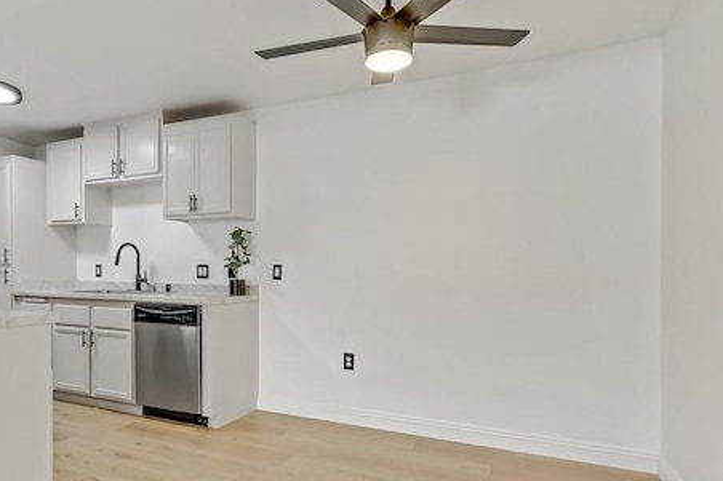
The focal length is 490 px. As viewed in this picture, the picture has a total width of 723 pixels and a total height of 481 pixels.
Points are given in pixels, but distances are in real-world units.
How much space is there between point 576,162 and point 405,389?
5.74 ft

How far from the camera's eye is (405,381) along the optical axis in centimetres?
330

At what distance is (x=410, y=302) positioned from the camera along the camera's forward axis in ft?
10.9

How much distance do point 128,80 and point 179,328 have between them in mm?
1718

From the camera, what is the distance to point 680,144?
101 inches

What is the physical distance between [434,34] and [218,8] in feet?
3.43

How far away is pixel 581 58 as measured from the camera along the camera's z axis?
3.07 metres

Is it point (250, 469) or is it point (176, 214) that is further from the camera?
point (176, 214)

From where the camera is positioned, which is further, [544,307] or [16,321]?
[544,307]

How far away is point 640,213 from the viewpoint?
9.54ft

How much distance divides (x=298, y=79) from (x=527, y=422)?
8.58ft

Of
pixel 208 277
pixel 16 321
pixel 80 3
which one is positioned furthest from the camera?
pixel 208 277

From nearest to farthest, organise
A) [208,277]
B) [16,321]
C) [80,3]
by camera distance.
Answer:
[16,321]
[80,3]
[208,277]

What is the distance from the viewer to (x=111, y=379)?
11.2 feet

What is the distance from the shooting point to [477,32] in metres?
2.12

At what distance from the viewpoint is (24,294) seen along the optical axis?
3.69 meters

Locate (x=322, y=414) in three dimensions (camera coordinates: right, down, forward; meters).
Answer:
(-0.29, 1.28, 3.46)

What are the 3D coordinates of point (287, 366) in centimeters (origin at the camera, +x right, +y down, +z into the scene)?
(-58, 97, 361)

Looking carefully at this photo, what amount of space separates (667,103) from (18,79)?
388 centimetres

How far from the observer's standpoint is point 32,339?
6.22 ft

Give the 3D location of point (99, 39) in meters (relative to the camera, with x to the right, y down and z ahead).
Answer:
(-1.45, -1.11, 2.59)

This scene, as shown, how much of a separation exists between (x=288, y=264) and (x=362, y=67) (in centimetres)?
148
